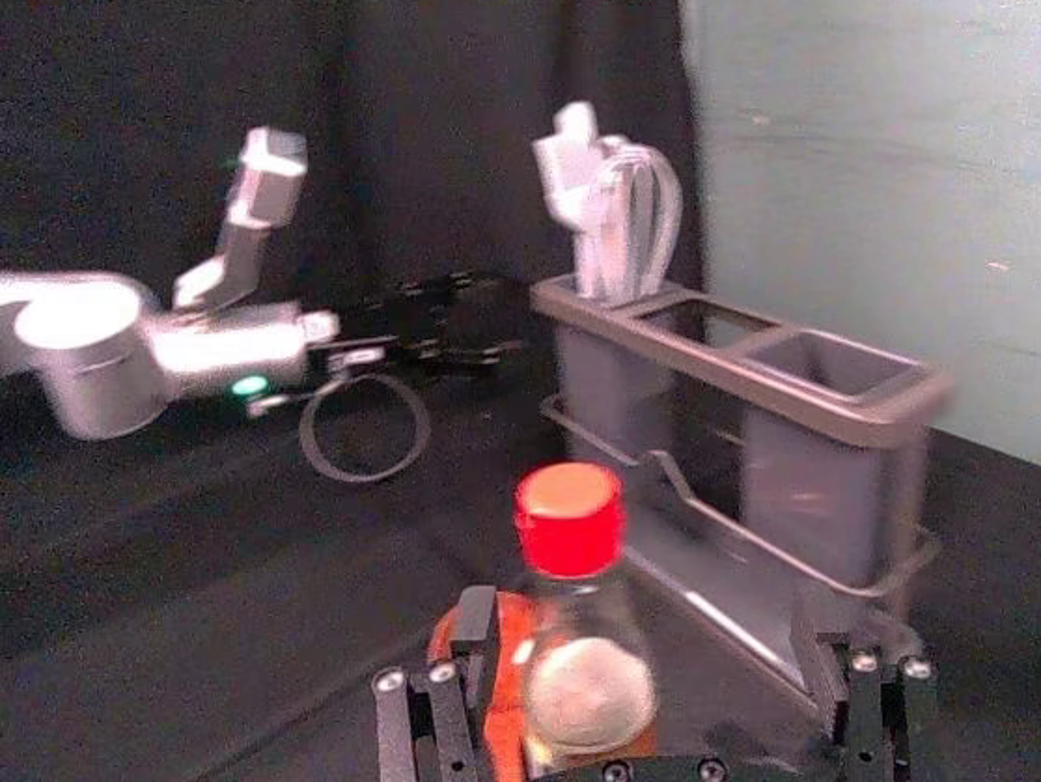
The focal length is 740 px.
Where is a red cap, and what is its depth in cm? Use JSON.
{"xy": [569, 516], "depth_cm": 21.2}
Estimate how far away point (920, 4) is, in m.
0.771
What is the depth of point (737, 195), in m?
1.040
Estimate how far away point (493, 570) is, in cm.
45.2
